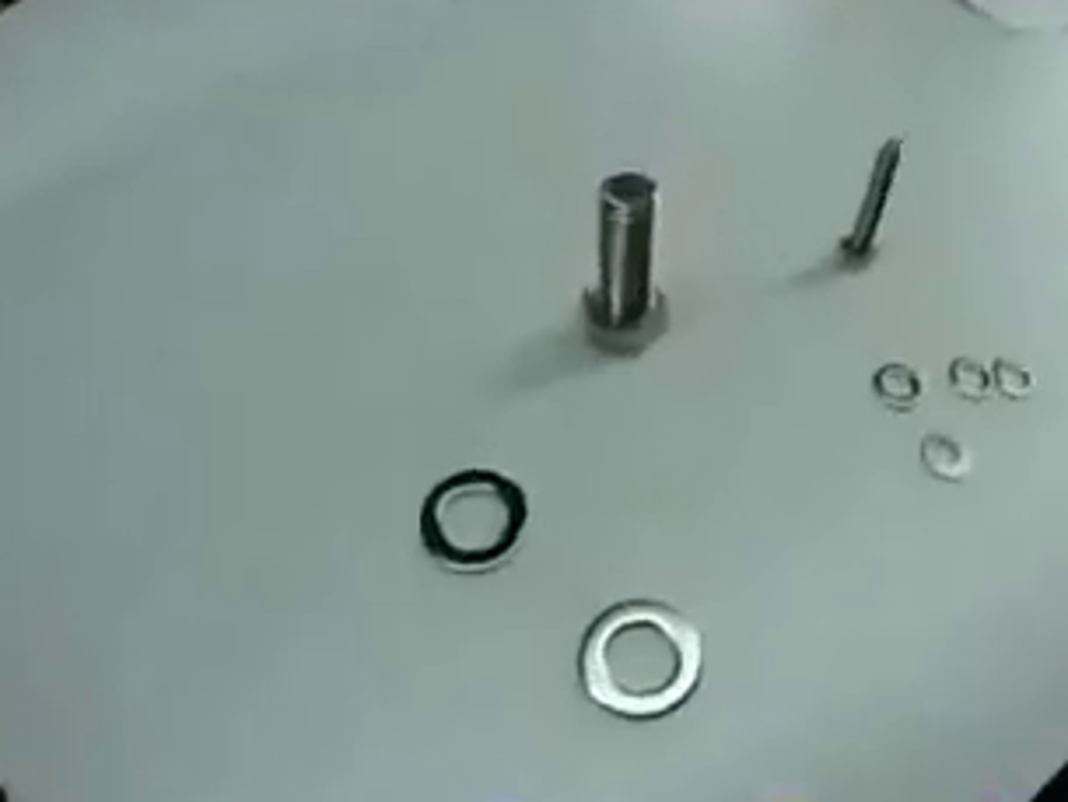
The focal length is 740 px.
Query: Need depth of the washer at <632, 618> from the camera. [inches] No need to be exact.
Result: I'd estimate 9 in.
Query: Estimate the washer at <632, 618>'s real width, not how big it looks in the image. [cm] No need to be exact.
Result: I'd say 4 cm.
